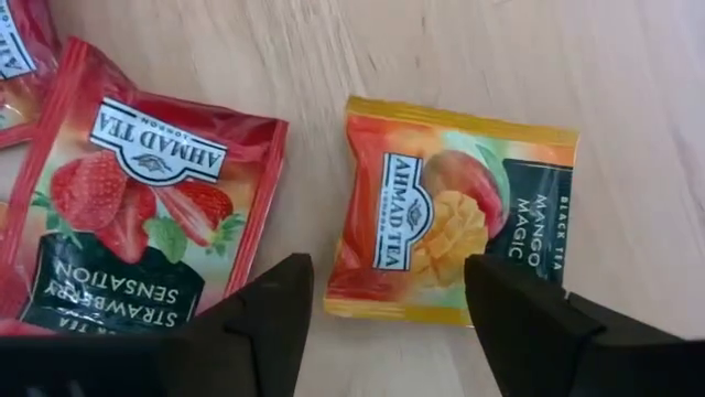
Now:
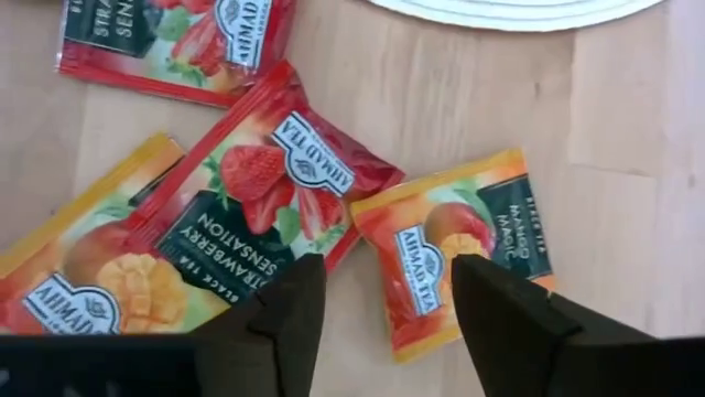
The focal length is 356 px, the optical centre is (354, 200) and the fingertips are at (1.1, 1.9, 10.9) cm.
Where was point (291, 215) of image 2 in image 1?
[165, 225]
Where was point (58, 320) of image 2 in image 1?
out of view
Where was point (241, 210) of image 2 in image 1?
[99, 241]
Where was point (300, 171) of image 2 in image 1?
[146, 169]
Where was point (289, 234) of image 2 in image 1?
[173, 248]
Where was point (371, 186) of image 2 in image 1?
[252, 153]
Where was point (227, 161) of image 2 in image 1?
[55, 191]
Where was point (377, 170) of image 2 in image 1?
[252, 130]
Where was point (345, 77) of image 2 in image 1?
[163, 30]
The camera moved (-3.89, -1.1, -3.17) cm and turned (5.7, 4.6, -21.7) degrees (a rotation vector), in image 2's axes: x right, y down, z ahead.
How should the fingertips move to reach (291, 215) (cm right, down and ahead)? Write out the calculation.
Match in image 1: (165, 225)
Lens distortion: small
Corrected for the turn = (165, 225) rotated by (-5.7, -4.6, 21.7) degrees = (125, 181)
Parallax in x = 125 − 291 = -166 px
Pixels from centre = 125 − 354 = -229 px
Depth = (focal length × move right − pixels from centre × move ahead) / parallax = (356 × (-3.89) − (-229) × (-3.17)) / (-166) = (-1384.84 − 725.93) / (-166) = -2110.77 / (-166) = 12.7 cm
Right of the camera = (x − centre x) × depth / focal length = (291 − 354) × 12.7 / 356 = -2.2 cm
Down from the camera = (y − centre y) × depth / focal length = (215 − 200) × 12.7 / 356 = 0.5 cm
Offset = (right, down, depth) − fingertips = (-2.2, 0.5, 12.7) − (1.1, 1.9, 10.9) = (-3.3, -1.4, 1.8) cm
Between the fingers? no
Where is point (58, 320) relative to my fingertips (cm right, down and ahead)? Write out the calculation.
Match in image 1: out of view, so can't triangulate
Estimated depth ≈ 10.9 cm
Right of the camera = (x − centre x) × depth / focal length = (58 − 354) × 10.9 / 356 = -9.1 cm
Down from the camera = (y − centre y) × depth / focal length = (320 − 200) × 10.9 / 356 = 3.7 cm
Offset = (right, down, depth) − fingertips = (-9.1, 3.7, 10.9) − (1.1, 1.9, 10.9) = (-10.2, 1.8, 0.0) cm
Between the fingers? no
